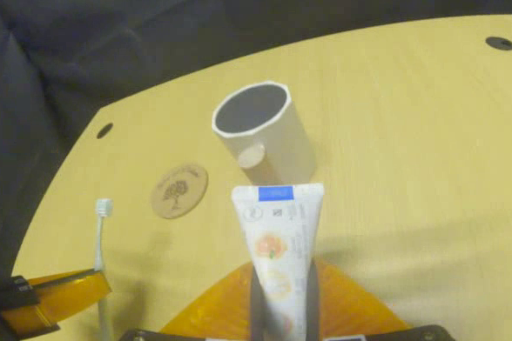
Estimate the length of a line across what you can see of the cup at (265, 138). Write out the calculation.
Real span ≈ 6.7 cm
Endpoints: (230, 153), (301, 124)
Span in the image = √((301 − 230)² + (153 − 124)²) = 77 px
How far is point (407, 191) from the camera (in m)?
0.234
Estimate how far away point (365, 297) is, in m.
0.101
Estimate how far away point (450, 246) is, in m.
0.184
